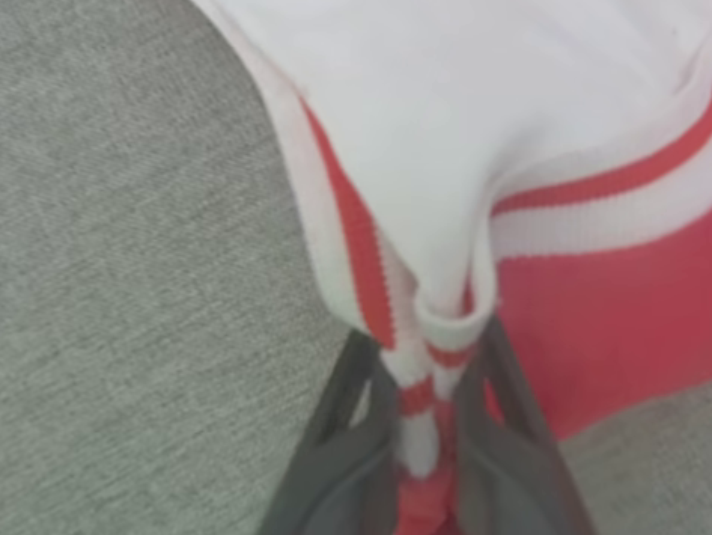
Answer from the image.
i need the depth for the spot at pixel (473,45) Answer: Approximately 12.5 cm
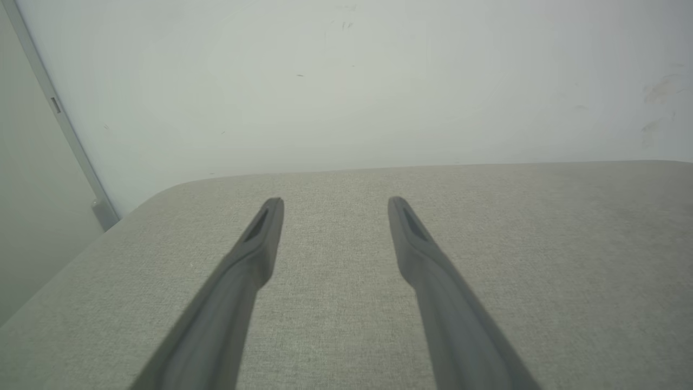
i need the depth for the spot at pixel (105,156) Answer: Approximately 70.1 cm
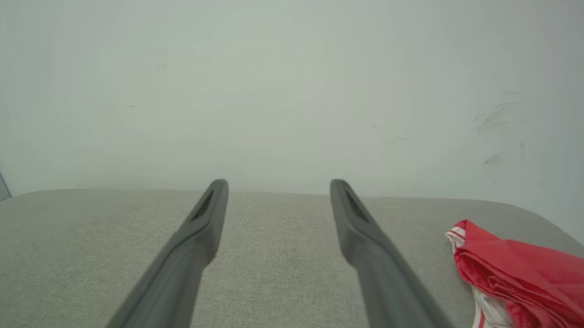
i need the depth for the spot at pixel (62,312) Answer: Approximately 24.1 cm
